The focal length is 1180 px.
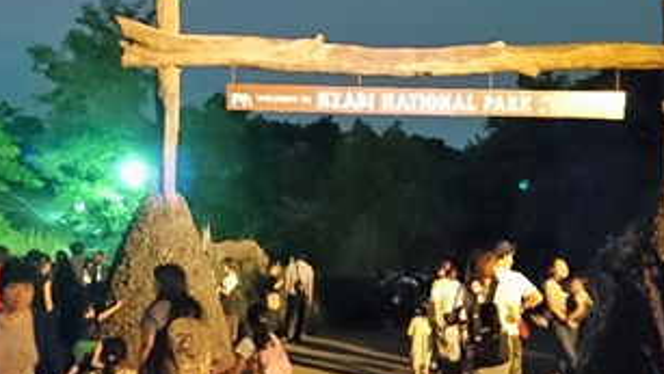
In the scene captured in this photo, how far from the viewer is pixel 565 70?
1454 centimetres

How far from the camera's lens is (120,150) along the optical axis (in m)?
30.0

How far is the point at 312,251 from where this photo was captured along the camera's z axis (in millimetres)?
44996

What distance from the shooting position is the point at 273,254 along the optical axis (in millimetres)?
44522

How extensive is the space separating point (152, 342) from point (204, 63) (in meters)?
5.59

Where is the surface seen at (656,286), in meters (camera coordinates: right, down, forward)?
(3.91, 1.20, 14.21)

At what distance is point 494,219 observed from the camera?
151 feet

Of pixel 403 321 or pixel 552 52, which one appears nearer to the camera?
pixel 552 52

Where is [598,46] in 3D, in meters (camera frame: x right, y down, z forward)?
(3.21, -1.70, 14.26)

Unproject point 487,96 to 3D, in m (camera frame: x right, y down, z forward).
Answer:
(1.78, -1.04, 13.53)

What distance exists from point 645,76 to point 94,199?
53.4ft

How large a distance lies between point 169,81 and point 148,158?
1596cm

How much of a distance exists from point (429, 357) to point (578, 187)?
23.1 m

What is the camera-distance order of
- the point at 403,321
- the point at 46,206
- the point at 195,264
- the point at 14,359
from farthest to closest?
the point at 46,206
the point at 403,321
the point at 195,264
the point at 14,359

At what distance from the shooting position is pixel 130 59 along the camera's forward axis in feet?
44.1

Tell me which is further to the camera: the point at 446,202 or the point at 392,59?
the point at 446,202

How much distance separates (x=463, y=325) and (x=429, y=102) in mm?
3786

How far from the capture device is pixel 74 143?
98.3 feet

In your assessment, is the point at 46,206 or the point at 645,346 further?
the point at 46,206

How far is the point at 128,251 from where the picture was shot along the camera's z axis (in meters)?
13.5

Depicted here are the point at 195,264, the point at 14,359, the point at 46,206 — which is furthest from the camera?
the point at 46,206

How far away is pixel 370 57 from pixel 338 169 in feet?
110

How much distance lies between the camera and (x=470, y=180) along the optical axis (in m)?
46.8
